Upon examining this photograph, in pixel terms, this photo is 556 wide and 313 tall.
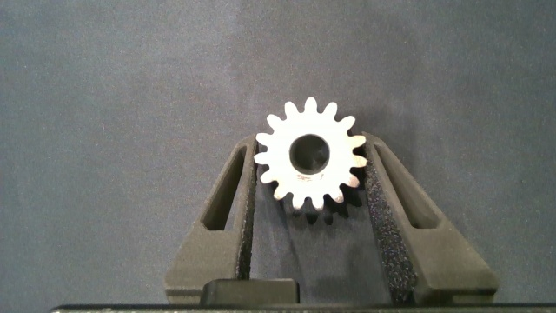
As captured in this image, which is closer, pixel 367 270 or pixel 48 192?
pixel 367 270

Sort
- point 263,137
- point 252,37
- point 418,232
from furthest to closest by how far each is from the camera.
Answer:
point 252,37
point 263,137
point 418,232

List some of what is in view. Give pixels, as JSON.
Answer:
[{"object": "smaller gear", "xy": [309, 154]}]

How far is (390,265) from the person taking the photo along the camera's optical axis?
0.083 meters

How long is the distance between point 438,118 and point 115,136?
15.2cm

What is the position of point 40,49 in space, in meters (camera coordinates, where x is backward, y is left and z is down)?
(-0.144, 0.124, -0.055)

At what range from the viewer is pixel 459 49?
4.64 inches

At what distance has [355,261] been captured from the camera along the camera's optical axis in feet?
0.416

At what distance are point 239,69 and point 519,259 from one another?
146 millimetres

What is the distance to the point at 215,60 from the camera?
132 millimetres

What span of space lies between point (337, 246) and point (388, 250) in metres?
0.046

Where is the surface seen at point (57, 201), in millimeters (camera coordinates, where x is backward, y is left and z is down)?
(-147, 118, 23)

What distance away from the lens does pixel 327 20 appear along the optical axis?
12.4cm

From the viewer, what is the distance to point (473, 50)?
117 millimetres

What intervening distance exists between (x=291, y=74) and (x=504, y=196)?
0.105 m

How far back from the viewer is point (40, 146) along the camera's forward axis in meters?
0.147

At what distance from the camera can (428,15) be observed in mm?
119

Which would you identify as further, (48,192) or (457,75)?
(48,192)
